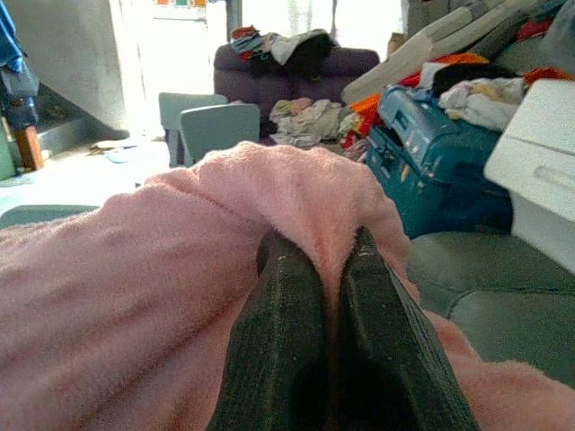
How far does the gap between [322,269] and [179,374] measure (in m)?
0.042

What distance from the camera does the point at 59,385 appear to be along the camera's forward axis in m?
0.077

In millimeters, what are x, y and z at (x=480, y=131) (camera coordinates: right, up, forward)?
(417, 183, 789)

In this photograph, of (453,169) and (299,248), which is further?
(453,169)

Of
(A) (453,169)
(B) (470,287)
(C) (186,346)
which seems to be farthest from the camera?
(A) (453,169)

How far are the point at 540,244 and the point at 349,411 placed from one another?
72.5 centimetres

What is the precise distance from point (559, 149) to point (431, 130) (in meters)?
0.277

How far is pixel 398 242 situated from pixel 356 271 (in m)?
0.050

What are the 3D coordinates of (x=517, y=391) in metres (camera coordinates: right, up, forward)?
(0.051, -0.040, 0.082)

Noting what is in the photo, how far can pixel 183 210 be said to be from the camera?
10.8cm

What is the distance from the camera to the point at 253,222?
100 millimetres

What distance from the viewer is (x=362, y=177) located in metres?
0.103

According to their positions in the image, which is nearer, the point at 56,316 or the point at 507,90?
the point at 56,316

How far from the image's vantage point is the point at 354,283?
6.7 cm

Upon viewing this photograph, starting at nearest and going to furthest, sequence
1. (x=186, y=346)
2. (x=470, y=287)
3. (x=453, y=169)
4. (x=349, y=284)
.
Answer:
(x=349, y=284)
(x=186, y=346)
(x=470, y=287)
(x=453, y=169)

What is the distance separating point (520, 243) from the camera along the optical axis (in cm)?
66.0

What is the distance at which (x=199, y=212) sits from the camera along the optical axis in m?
0.107

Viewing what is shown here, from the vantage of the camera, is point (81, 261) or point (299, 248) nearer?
point (299, 248)

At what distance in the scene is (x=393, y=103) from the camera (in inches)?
42.97

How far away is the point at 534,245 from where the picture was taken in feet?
2.154

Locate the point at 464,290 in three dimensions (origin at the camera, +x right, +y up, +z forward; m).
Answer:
(0.266, -0.114, 0.551)

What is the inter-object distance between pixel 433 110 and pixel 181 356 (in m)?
0.956
